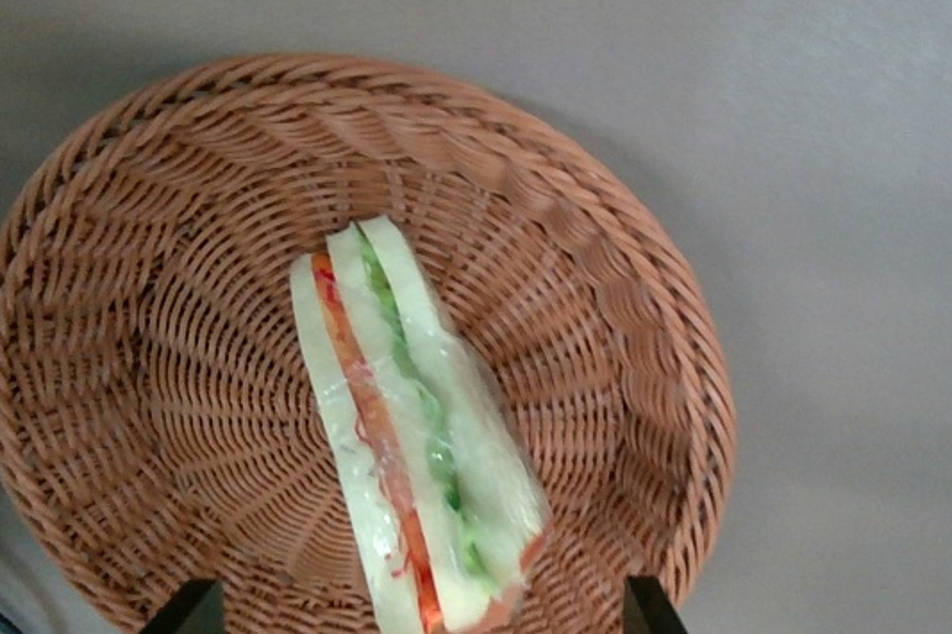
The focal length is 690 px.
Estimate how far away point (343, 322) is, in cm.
24.1
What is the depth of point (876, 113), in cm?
26.0
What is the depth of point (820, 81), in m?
0.26
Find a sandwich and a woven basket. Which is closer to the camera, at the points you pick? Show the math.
Sandwich: pixel (418, 452), depth ≈ 21.4 cm
Woven basket: pixel (143, 291), depth ≈ 29.6 cm
Comparison: 21.4 < 29.6
Closer to the camera: sandwich
